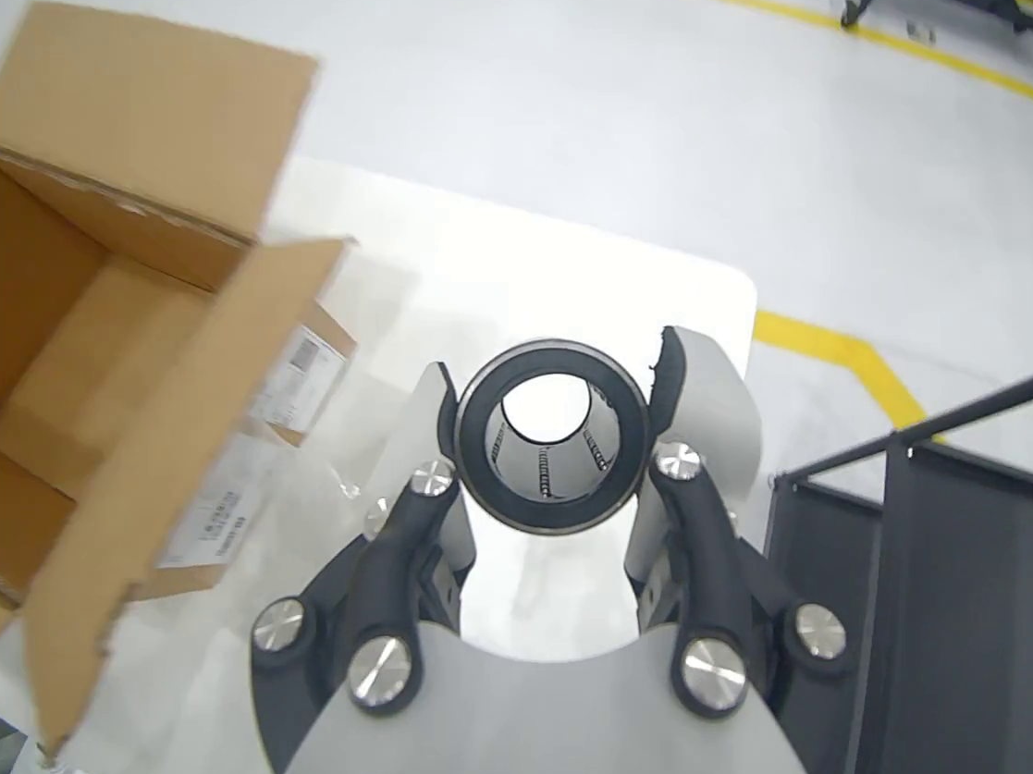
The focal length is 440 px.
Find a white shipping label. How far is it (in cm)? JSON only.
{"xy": [215, 522], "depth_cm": 31.4}
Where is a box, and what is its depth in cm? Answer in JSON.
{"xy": [161, 346], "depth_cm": 40.2}
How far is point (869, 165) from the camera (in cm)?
133.5
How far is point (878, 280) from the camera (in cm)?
117.6
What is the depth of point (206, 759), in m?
0.308
